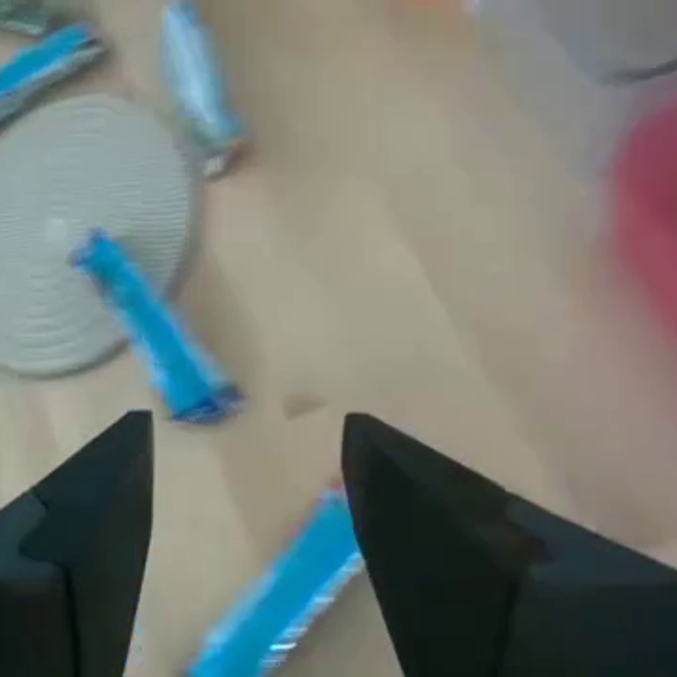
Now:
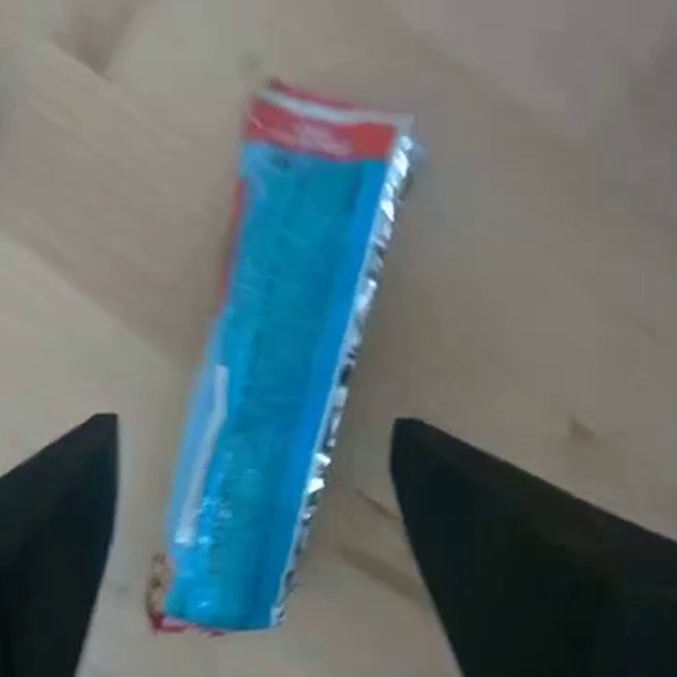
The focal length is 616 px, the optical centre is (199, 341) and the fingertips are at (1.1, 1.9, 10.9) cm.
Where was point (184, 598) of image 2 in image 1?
[199, 664]
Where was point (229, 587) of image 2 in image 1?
[220, 670]
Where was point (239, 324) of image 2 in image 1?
[276, 569]
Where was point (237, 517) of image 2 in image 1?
[240, 640]
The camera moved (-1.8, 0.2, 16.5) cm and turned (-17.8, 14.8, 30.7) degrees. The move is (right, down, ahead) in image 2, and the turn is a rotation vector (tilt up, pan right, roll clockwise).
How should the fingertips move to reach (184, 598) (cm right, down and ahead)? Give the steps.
Match in image 1: (199, 664)
Lens distortion: small
Corrected for the turn = (199, 664) rotated by (17.8, -14.8, -30.7) degrees = (155, 456)
Shift in y = 456 - 598 = -142 px
Pixels from centre = 456 - 341 = 115 px
Depth = (focal length * move down - pixels from centre * move ahead) / shift = (616 * 0.2 - 115 * 16.5) / (-142) = (123.2 - 1897.5) / (-142) = -1774.3 / (-142) = 12.5 cm
Right of the camera = (x - centre x) * depth / focal length = (184 - 199) * 12.5 / 616 = -0.3 cm
Down from the camera = (y - centre y) * depth / focal length = (598 - 341) * 12.5 / 616 = 5.2 cm
From the fingertips = (right, down, depth) - fingertips = (-0.3, 5.2, 12.5) - (1.1, 1.9, 10.9) = (-1.4, 3.3, 1.6) cm
Between the fingers? no
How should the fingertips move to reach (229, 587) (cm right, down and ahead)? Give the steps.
Match in image 1: (220, 670)
Lens distortion: small
Corrected for the turn = (220, 670) rotated by (17.8, -14.8, -30.7) degrees = (173, 449)
Shift in y = 449 - 587 = -138 px
Pixels from centre = 449 - 341 = 108 px
Depth = (focal length * move down - pixels from centre * move ahead) / shift = (616 * 0.2 - 108 * 16.5) / (-138) = (123.2 - 1782) / (-138) = -1658.8 / (-138) = 12.0 cm
Right of the camera = (x - centre x) * depth / focal length = (229 - 199) * 12.0 / 616 = 0.6 cm
Down from the camera = (y - centre y) * depth / focal length = (587 - 341) * 12.0 / 616 = 4.8 cm
From the fingertips = (right, down, depth) - fingertips = (0.6, 4.8, 12.0) - (1.1, 1.9, 10.9) = (-0.5, 2.9, 1.1) cm
Between the fingers? no
